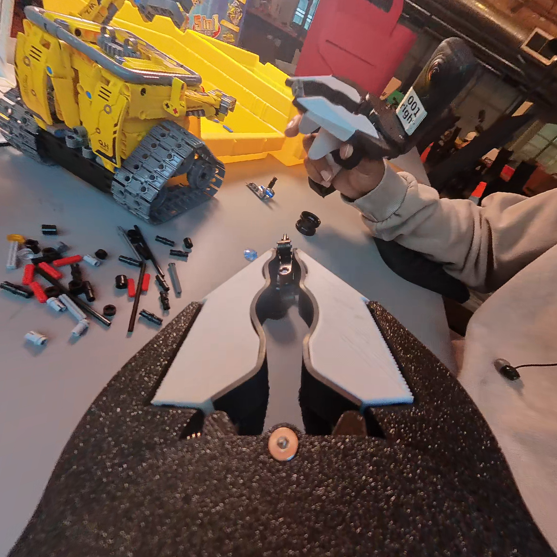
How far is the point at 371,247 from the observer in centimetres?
41.8

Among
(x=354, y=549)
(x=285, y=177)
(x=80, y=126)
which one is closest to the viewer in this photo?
(x=354, y=549)

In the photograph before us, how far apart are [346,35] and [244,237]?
3.100 ft

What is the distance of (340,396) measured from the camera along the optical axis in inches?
2.58

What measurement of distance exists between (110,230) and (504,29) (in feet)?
23.924

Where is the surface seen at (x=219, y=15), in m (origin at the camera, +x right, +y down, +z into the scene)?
(-0.118, -0.537, 0.542)

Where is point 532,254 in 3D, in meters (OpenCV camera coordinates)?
(0.344, -0.032, 0.333)

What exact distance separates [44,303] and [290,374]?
17.4 cm

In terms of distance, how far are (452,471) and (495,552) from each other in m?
0.013

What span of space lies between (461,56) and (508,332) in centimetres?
27.5

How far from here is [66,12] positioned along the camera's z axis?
0.335 m

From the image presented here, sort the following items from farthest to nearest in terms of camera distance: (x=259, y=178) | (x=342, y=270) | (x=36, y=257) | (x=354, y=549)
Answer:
1. (x=259, y=178)
2. (x=342, y=270)
3. (x=36, y=257)
4. (x=354, y=549)

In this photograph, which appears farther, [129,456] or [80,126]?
[80,126]

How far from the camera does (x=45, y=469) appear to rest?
0.125 metres

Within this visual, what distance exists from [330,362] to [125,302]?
0.176 meters

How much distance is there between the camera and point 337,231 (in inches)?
16.09

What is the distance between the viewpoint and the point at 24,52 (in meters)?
0.197

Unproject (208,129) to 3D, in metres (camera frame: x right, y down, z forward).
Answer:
(-0.122, -0.263, 0.469)

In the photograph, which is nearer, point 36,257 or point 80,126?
point 36,257

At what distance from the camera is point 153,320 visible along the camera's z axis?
0.190 metres

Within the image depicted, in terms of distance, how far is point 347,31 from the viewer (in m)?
0.827

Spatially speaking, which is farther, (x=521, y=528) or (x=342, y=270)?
(x=342, y=270)

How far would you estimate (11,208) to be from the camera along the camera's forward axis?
0.697ft
